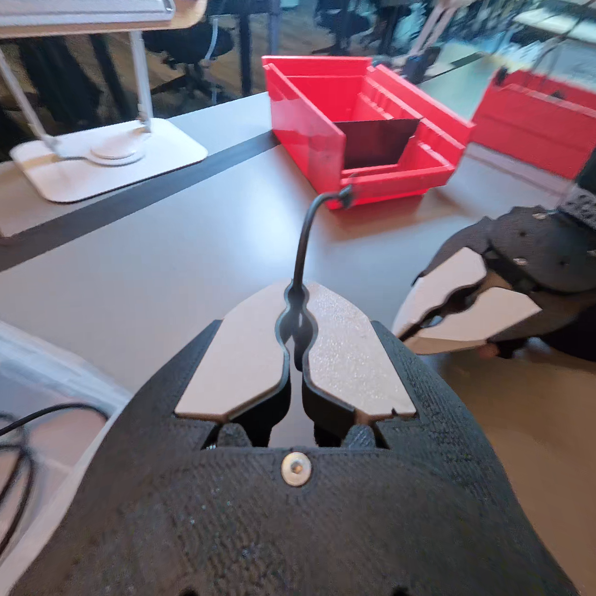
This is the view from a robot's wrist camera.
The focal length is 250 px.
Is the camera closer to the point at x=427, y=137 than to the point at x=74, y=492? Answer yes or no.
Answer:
no
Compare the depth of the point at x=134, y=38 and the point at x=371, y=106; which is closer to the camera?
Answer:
the point at x=134, y=38
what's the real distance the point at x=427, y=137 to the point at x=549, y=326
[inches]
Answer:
14.6 in
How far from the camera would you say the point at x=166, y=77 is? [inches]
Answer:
90.2 in
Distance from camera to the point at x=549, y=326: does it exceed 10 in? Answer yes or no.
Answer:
no
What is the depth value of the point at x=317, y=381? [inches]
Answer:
2.8 in
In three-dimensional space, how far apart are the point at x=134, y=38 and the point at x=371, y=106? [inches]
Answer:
15.3 in
